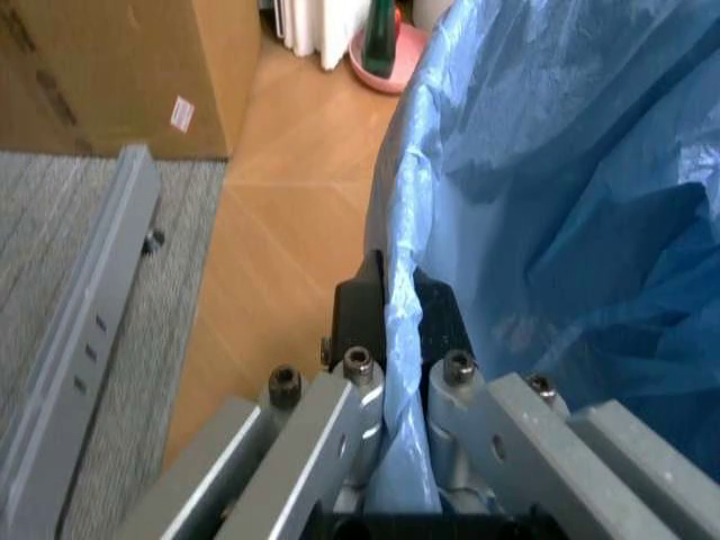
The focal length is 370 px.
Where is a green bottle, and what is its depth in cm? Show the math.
Location: (378, 47)
Edges: (364, 37), (395, 39)
Span in pixels = √((395 − 364)² + (39 − 37)²) = 31 px
Physical span ≈ 6.6 cm
Depth = focal length × physical span ÷ span in pixels = 370 × 6.6 ÷ 31 = 78.8 cm
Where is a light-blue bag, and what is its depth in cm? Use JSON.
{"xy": [548, 165], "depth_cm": 18.8}
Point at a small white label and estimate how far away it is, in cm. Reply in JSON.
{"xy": [183, 109], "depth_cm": 62.2}
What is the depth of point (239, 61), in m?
0.707
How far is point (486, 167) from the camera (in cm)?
18.8
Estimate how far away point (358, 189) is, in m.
0.674
